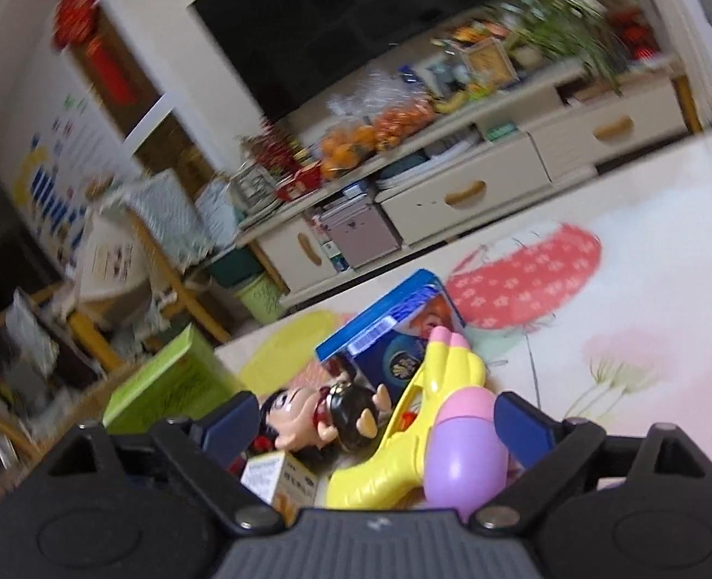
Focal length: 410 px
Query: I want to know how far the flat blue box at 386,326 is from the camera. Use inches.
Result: Roughly 10.8 in from the viewpoint.
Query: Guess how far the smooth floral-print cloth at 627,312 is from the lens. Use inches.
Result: 9.0 in or so.
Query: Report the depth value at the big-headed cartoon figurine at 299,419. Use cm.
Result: 25.3 cm, roughly.
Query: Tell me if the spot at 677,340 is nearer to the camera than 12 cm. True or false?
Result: false
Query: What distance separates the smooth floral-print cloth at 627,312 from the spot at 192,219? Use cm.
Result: About 181.1 cm, straight-line.
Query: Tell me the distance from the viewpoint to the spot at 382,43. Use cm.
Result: About 130.9 cm from the camera.
